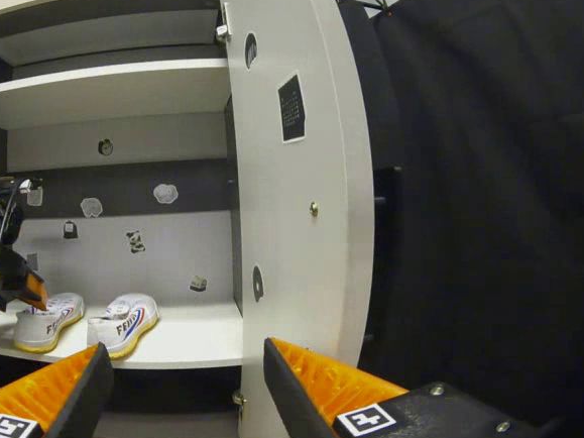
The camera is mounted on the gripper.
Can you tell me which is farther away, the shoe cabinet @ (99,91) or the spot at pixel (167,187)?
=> the spot at pixel (167,187)
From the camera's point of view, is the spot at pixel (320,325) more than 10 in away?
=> no
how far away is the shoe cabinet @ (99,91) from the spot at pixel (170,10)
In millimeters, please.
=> 204 mm
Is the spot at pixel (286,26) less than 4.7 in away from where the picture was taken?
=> no
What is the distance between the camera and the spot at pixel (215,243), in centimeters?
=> 63.2 cm
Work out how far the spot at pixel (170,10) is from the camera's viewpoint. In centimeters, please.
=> 39.7 cm
